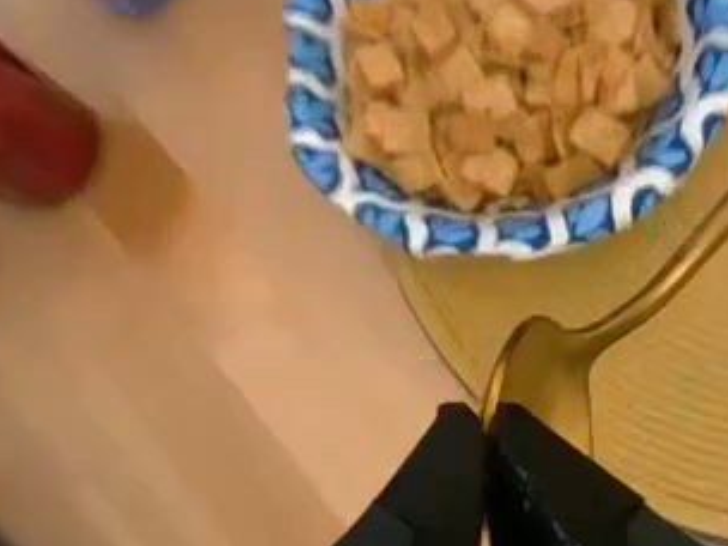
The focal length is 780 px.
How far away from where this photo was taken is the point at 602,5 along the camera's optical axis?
305 millimetres

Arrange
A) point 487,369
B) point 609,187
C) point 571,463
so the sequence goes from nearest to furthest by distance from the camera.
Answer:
1. point 571,463
2. point 609,187
3. point 487,369

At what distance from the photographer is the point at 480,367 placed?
33.4cm

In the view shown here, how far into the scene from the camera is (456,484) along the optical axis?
7.7cm

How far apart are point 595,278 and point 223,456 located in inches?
7.32

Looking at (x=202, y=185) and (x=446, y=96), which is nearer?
(x=446, y=96)

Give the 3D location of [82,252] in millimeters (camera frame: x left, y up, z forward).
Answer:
(143, 10, 403)

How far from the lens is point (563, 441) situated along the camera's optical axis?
0.301 feet

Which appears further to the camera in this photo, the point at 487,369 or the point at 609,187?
the point at 487,369

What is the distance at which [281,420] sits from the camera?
35.6cm

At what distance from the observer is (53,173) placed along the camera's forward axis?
377 mm

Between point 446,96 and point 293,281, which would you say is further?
point 293,281

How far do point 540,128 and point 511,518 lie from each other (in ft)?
0.82

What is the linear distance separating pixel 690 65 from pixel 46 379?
0.33 m

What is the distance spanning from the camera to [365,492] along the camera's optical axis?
339mm

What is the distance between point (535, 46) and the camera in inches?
11.81

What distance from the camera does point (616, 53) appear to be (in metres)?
0.30

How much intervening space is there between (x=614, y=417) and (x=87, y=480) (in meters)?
0.25

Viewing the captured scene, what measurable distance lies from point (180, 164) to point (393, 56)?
0.436 ft

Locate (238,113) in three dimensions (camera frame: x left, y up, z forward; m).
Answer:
(0.062, 0.079, 0.395)

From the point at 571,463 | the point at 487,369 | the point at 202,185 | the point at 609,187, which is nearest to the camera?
the point at 571,463

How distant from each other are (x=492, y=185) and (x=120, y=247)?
194mm

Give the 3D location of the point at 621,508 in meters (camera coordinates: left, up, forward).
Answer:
(-0.024, -0.022, 0.071)
